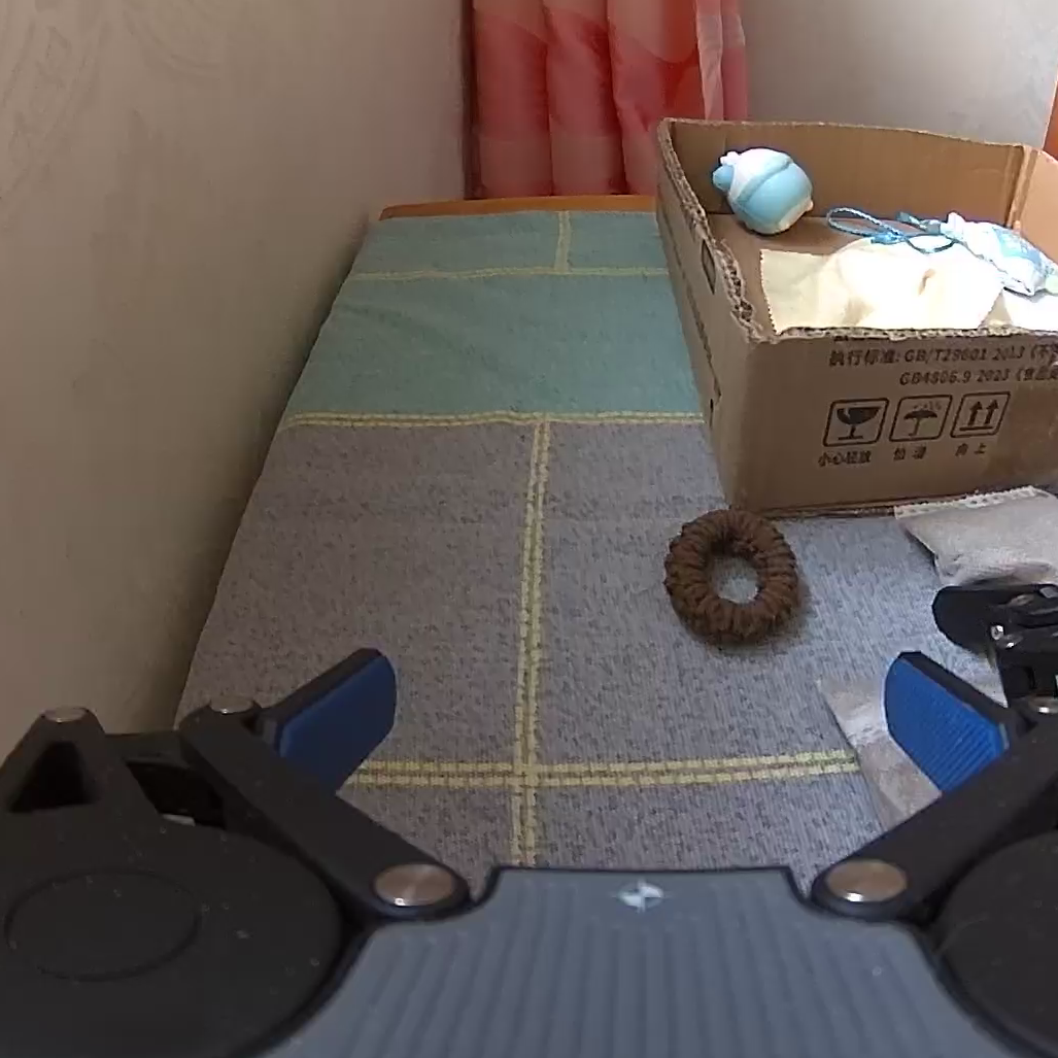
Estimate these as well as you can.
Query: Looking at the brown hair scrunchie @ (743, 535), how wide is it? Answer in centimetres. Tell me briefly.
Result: Width-wise, the brown hair scrunchie @ (743, 535) comes in at 4.2 centimetres.
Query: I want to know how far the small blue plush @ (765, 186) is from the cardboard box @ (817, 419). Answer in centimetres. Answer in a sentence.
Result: A straight line from the small blue plush @ (765, 186) to the cardboard box @ (817, 419) would be 20.3 centimetres long.
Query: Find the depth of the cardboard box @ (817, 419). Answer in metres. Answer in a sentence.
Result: In this image, the depth of the cardboard box @ (817, 419) is roughly 0.241 metres.
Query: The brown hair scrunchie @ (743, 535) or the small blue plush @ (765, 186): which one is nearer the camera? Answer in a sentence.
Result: Checking the brown hair scrunchie @ (743, 535) against the small blue plush @ (765, 186), the one with less depth is the brown hair scrunchie.
